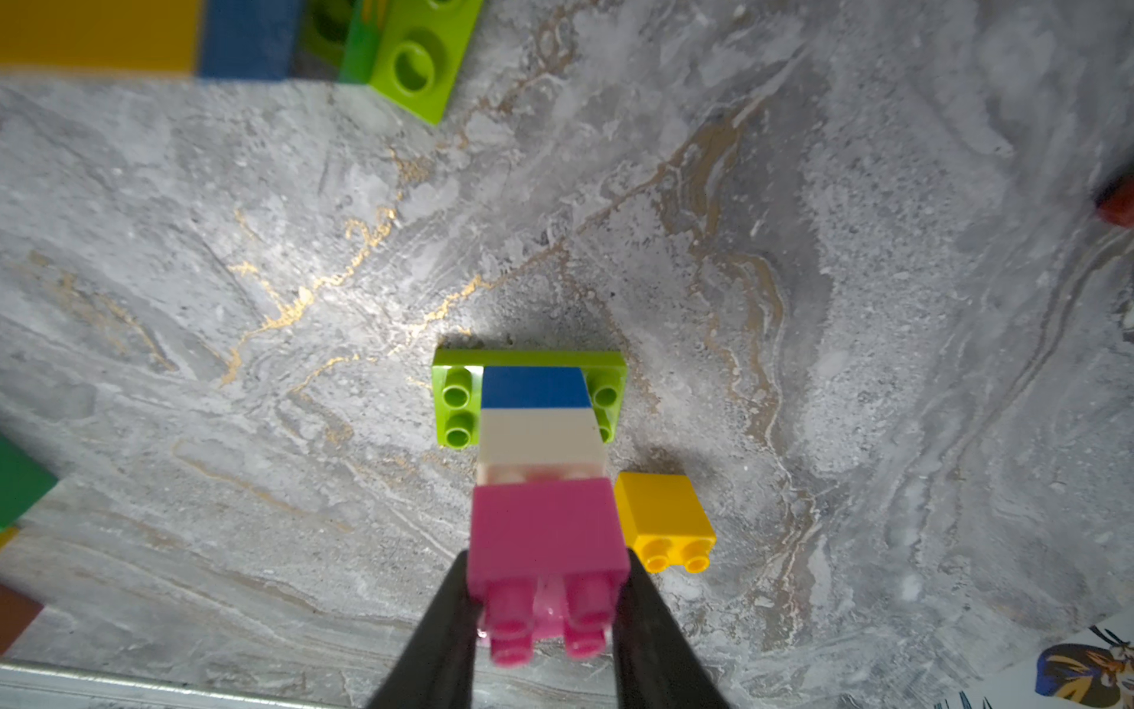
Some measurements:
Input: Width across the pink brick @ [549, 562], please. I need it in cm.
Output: Something like 3.1 centimetres.
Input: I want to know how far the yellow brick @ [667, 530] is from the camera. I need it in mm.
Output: I'd estimate 141 millimetres.
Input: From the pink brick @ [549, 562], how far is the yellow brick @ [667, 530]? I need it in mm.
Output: 81 millimetres or so.
